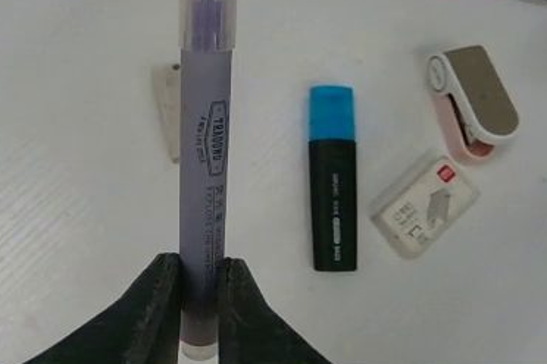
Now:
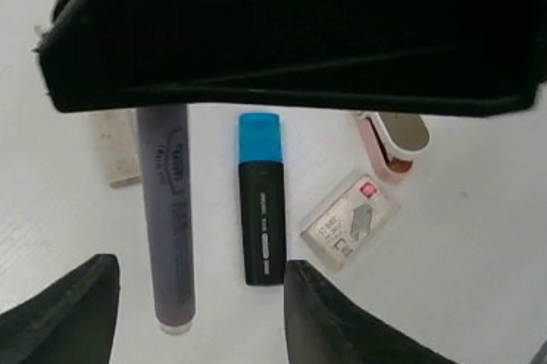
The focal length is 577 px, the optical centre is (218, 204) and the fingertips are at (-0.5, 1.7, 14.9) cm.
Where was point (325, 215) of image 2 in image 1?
[400, 199]
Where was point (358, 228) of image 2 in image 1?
[434, 214]
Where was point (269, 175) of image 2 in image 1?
[342, 154]
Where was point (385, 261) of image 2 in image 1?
[459, 250]
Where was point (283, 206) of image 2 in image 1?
[354, 188]
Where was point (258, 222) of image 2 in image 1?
[328, 204]
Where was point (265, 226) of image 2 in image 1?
[337, 209]
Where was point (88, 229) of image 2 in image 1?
[149, 208]
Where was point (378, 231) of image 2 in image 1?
[455, 218]
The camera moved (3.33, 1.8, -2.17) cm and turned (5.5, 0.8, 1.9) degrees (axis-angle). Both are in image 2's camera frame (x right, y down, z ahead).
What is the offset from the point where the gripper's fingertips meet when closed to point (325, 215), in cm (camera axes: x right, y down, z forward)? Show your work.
In image 1: (400, 199)
Lens distortion: small
Without the rotation = (400, 199) rotated by (-5.5, -0.8, -1.9) degrees = (392, 249)
Shift in x = 392 - 325 = 67 px
Pixels from centre = 392 - 218 = 174 px
Depth = (focal length * move right - pixels from centre * move ahead) / shift = (577 * 3.33 - 174 * (-2.17)) / 67 = (1921.41 - (-377.58)) / 67 = 2298.99 / 67 = 34.3 cm
Right of the camera = (x - centre x) * depth / focal length = (325 - 218) * 34.3 / 577 = 6.4 cm
Down from the camera = (y - centre y) * depth / focal length = (215 - 204) * 34.3 / 577 = 0.7 cm
From the fingertips = (right, down, depth) - fingertips = (6.4, 0.7, 34.3) - (-0.5, 1.7, 14.9) = (6.9, -1.0, 19.4) cm
Is that point where the fingertips would close? no
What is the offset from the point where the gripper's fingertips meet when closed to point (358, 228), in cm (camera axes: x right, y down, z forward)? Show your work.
In image 1: (434, 214)
Lens distortion: small
Without the rotation = (434, 214) rotated by (-5.5, -0.8, -1.9) degrees = (427, 262)
Shift in x = 427 - 358 = 69 px
Pixels from centre = 427 - 218 = 209 px
Depth = (focal length * move right - pixels from centre * move ahead) / shift = (577 * 3.33 - 209 * (-2.17)) / 69 = (1921.41 - (-453.53)) / 69 = 2374.94 / 69 = 34.4 cm
Right of the camera = (x - centre x) * depth / focal length = (358 - 218) * 34.4 / 577 = 8.3 cm
Down from the camera = (y - centre y) * depth / focal length = (228 - 204) * 34.4 / 577 = 1.4 cm
From the fingertips = (right, down, depth) - fingertips = (8.3, 1.4, 34.4) - (-0.5, 1.7, 14.9) = (8.8, -0.3, 19.5) cm
Is that point where the fingertips would close? no
